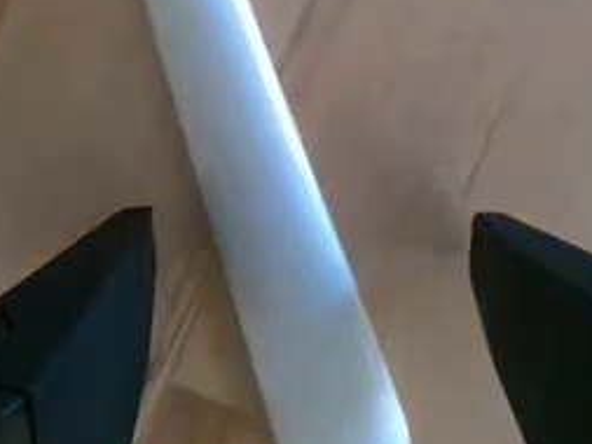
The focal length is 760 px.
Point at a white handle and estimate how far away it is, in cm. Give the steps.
Position in the image: (310, 340)
Edge pixels: (217, 239), (324, 205)
Span in the image = sqrt((324 - 217)^2 + (239 - 205)^2) = 112 px
True span ≈ 1.5 cm
Distance from the camera = focal length * true span / span in the image = 760 * 1.5 / 112 = 10.2 cm
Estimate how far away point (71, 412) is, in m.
0.068
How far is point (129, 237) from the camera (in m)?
0.092
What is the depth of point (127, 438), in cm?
9.0
